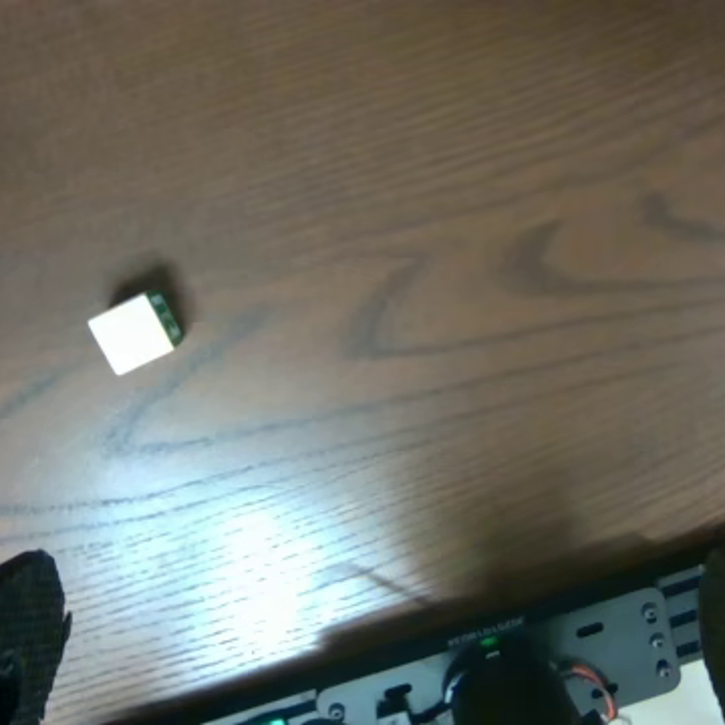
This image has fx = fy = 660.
Looking at the image, how far left or right of the fingertips is the block near (137, 333) (cm)? left by 11.1
Does the TCP fall short of the block near (137, 333) after 10 centimetres along its heading? True or false? true
